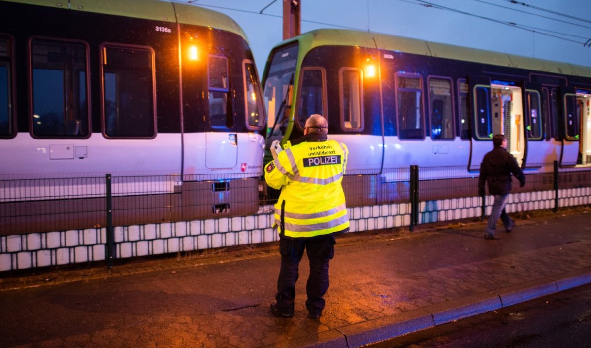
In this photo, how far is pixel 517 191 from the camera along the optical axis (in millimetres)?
12938

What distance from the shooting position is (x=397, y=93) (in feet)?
36.5

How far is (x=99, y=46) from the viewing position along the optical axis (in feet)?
24.6

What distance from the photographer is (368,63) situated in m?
10.6

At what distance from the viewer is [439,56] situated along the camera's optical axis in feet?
39.5

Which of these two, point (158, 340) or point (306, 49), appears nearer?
point (158, 340)

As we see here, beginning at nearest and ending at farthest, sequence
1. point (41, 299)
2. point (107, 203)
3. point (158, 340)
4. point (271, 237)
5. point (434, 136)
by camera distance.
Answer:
point (158, 340) → point (41, 299) → point (107, 203) → point (271, 237) → point (434, 136)

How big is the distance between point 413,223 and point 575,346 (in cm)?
528

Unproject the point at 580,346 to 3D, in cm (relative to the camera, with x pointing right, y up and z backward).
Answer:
(256, -155, -445)

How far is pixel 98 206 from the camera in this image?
714 cm

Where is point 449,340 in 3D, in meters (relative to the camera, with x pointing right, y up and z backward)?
(1.45, -1.57, -4.68)

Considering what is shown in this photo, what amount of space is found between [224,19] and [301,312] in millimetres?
5622

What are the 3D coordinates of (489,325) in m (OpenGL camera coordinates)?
(2.00, -1.56, -5.09)

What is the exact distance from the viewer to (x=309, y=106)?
33.3 feet

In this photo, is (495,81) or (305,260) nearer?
(305,260)

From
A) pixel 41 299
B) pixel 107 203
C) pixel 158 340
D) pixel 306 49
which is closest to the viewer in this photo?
pixel 158 340

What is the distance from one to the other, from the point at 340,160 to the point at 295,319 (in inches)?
63.2

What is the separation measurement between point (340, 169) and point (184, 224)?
11.0 feet

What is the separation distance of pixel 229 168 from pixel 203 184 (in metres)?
0.56

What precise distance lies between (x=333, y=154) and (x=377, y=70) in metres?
6.50

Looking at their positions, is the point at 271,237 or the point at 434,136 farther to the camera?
the point at 434,136

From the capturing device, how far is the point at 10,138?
6898mm

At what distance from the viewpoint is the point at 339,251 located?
25.7 feet
